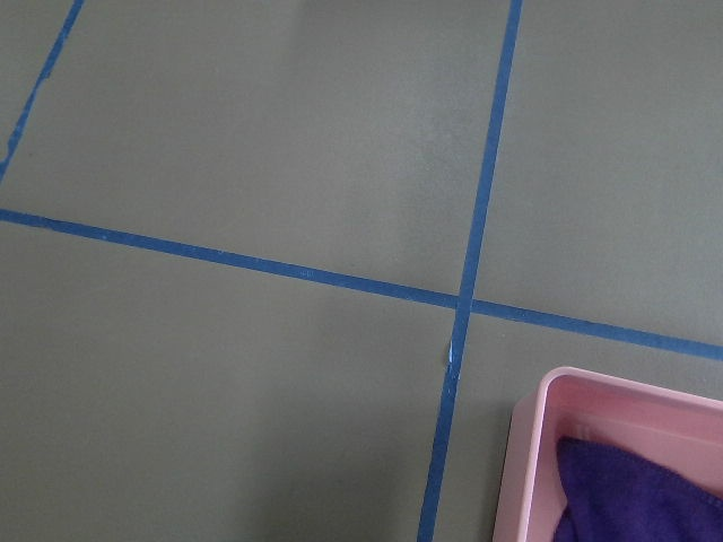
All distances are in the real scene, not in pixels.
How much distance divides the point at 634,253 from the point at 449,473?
0.214m

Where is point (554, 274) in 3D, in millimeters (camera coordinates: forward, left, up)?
(392, -144, -4)

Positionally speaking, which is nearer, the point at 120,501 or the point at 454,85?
the point at 120,501

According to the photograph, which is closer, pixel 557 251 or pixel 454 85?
pixel 557 251

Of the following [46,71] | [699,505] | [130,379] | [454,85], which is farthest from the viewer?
[46,71]

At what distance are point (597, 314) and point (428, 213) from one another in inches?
5.71

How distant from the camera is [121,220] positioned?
42.6 centimetres

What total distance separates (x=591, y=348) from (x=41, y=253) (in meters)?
0.433

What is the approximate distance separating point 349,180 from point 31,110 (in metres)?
0.295

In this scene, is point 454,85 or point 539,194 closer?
point 539,194

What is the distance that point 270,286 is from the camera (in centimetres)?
40.2

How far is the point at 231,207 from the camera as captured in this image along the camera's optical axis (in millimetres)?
424

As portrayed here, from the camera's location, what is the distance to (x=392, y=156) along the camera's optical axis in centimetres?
42.9

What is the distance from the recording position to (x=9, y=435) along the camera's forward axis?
37.9 centimetres

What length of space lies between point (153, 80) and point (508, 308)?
0.363 meters

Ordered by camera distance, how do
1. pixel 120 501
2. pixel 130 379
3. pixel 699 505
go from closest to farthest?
1. pixel 699 505
2. pixel 120 501
3. pixel 130 379

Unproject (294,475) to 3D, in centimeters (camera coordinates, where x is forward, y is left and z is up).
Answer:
(36.2, 4.8, -14.3)

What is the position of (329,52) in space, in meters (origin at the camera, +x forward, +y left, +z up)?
(0.462, 0.030, 0.192)

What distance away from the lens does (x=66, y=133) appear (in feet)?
1.488

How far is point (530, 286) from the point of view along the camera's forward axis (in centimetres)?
39.1

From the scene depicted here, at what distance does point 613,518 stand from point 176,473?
29.4cm

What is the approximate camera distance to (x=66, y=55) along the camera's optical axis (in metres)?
0.478

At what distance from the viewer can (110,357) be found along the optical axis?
1.291 feet
